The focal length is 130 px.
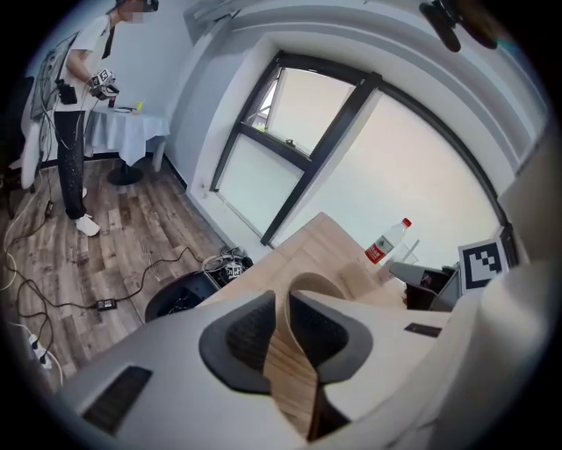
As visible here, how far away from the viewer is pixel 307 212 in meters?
1.073

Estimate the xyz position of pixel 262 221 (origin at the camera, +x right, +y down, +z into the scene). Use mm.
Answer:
(-166, -20, 1273)

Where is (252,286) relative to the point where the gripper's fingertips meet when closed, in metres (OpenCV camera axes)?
(-0.047, 0.035, 0.064)

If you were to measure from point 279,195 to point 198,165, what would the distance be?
33.29 inches

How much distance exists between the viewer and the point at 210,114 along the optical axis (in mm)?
881

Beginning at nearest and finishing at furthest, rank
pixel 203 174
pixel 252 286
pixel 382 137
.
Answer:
pixel 252 286, pixel 382 137, pixel 203 174

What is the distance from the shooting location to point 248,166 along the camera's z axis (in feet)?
3.964

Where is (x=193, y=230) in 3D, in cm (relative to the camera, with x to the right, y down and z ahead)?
(-74.1, 6.6, 101.7)

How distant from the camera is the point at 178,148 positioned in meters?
1.230

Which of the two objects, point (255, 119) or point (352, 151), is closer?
point (352, 151)

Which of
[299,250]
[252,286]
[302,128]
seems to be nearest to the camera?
[252,286]

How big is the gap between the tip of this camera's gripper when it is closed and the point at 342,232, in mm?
570

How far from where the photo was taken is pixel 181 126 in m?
1.140

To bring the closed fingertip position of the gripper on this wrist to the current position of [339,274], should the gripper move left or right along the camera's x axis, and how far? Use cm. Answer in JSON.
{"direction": "right", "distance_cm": 14.0}

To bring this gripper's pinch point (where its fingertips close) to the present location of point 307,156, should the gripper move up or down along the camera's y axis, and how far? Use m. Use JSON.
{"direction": "up", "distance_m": 0.539}

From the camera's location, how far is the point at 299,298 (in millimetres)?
86

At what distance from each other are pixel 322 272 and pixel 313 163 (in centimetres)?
80.0

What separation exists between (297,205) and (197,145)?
1105 mm

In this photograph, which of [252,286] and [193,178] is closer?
[252,286]

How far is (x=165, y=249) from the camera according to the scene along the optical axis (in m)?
0.767

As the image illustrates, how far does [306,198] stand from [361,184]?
16.97 inches

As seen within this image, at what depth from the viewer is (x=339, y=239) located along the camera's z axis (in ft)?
1.628

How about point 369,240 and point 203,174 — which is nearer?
point 369,240

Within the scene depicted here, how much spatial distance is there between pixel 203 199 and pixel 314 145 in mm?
1227

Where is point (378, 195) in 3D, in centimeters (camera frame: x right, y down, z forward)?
(68.9, -19.4, 79.7)

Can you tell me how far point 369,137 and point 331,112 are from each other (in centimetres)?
38.8

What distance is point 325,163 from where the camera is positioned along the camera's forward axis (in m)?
0.870
